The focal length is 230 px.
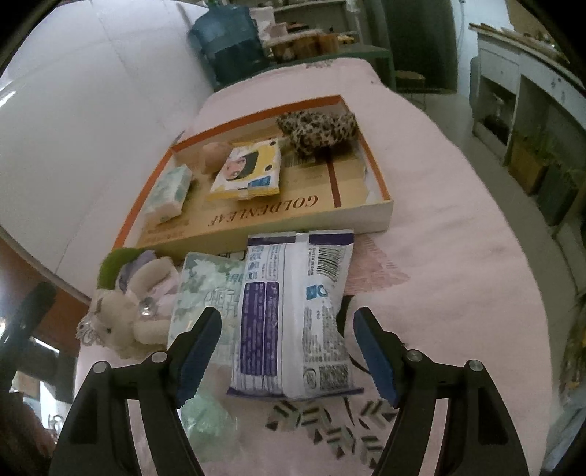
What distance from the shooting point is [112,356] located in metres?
0.167

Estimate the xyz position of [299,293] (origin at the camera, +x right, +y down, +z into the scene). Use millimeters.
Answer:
(6, 24, 127)

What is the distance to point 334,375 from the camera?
103 millimetres

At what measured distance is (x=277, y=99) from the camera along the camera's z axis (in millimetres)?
398

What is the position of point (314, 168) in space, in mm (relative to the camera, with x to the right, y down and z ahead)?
(26, -83, 219)

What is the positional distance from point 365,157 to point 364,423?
21.2 cm

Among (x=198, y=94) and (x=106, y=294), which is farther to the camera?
(x=198, y=94)

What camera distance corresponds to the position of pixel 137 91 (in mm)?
346

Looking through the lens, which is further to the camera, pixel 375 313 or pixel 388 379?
pixel 375 313

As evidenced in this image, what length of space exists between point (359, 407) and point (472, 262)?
0.426 feet

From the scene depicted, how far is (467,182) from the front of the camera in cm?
16.7

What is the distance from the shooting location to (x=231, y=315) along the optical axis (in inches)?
5.10

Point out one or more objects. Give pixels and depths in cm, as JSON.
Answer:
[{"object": "white-and-purple packet", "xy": [293, 315], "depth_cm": 12.1}, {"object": "tray", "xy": [311, 222], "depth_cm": 15.9}]

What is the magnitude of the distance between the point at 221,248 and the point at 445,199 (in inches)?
8.09

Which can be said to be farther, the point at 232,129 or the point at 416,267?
the point at 232,129

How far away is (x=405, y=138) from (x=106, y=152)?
1.600 ft

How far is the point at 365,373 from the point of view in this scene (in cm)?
11.6

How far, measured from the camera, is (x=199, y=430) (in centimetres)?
8.7
